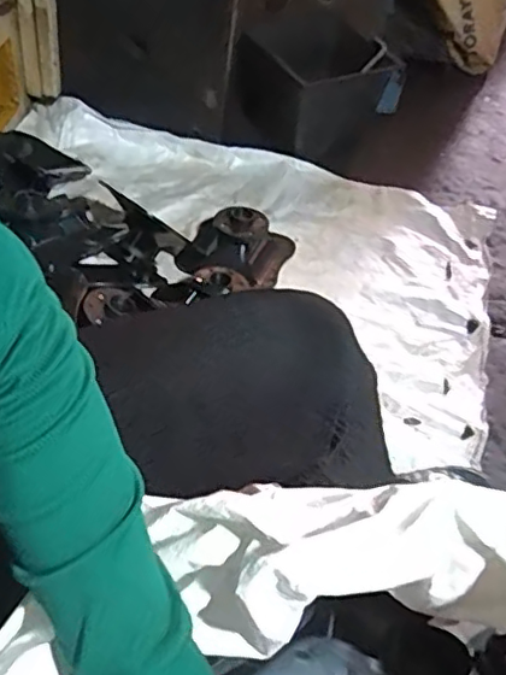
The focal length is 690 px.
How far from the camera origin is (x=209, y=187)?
4.622 ft

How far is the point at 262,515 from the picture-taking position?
37.9 centimetres

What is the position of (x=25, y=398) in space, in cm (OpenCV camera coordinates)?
(-11.3, 3.0, 33.2)

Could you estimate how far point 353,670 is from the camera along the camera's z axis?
0.49 m

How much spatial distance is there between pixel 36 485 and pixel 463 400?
87.5 centimetres

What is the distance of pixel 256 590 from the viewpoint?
369mm

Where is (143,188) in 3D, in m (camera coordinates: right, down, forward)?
(-0.227, -0.307, 1.392)

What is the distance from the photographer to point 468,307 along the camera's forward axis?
1.24 metres

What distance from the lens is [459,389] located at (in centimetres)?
111.4

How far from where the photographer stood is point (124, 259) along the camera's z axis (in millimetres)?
1152

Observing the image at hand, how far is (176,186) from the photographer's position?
1409mm

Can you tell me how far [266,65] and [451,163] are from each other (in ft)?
1.57

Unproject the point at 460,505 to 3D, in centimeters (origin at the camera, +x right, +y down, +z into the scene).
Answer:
(10.8, 8.8, 37.9)

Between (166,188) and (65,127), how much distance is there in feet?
0.92

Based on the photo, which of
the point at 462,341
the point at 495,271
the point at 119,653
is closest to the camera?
the point at 119,653

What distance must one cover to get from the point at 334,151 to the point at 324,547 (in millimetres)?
1226

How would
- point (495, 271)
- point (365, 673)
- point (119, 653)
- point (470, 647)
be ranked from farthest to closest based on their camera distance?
1. point (495, 271)
2. point (470, 647)
3. point (365, 673)
4. point (119, 653)

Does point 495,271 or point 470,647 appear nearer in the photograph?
point 470,647

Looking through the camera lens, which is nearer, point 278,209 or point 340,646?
point 340,646

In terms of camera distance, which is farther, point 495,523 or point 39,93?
point 39,93

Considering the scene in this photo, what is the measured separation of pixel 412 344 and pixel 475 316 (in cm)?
13.0

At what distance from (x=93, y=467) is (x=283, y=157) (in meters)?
1.20

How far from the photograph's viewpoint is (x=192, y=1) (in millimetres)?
1275
